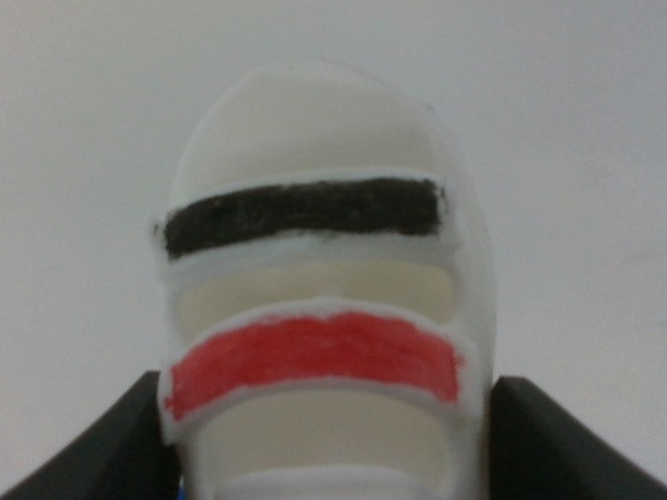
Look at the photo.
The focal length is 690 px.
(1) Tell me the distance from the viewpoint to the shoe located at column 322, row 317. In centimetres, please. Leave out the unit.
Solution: 9
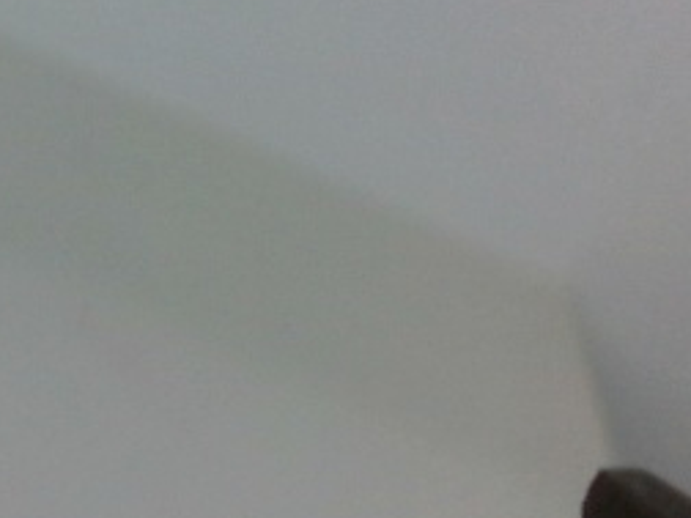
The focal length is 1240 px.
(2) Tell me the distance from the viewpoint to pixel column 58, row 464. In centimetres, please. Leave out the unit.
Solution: 38
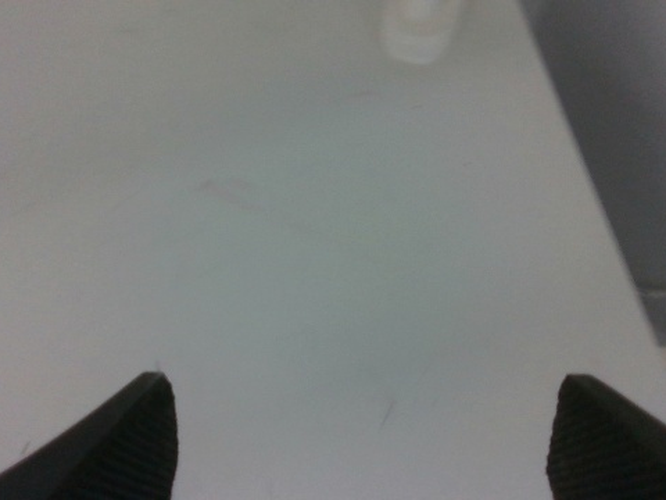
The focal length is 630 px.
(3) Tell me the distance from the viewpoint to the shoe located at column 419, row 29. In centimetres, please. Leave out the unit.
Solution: 43
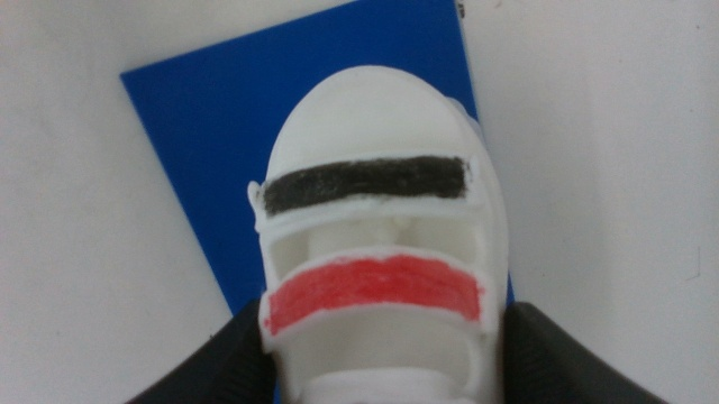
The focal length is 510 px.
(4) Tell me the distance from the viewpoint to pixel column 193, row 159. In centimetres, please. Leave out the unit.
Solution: 16
